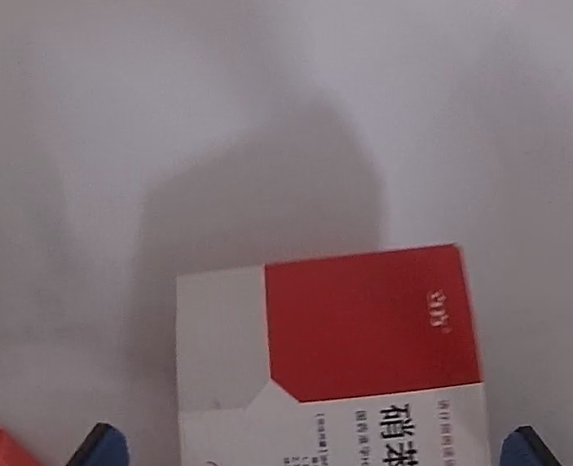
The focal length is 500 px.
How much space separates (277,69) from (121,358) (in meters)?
0.122

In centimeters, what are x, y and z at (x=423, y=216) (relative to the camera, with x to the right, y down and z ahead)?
(5.0, -0.7, 18.1)

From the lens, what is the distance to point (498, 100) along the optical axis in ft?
0.660

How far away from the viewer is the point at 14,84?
17.9 centimetres

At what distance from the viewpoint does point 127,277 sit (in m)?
0.163

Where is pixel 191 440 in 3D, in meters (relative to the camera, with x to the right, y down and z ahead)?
(-0.022, 0.046, 0.104)

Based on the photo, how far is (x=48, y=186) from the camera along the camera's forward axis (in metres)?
0.169

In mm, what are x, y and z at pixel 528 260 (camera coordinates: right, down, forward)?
(95, 9, 181)

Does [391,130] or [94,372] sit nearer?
[94,372]

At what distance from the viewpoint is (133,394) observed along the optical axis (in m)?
0.152

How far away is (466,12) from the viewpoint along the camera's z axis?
8.45 inches

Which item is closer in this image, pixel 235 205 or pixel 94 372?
pixel 94 372

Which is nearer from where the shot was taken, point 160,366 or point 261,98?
point 160,366

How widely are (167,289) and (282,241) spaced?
0.042 metres

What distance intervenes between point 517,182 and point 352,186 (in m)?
0.071

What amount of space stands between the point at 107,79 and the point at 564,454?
23.3cm

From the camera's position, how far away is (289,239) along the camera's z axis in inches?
6.78

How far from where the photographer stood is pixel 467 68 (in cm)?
20.4

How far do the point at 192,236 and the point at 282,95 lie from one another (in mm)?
65

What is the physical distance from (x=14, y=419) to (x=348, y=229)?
0.135 metres

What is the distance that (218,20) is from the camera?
0.196m
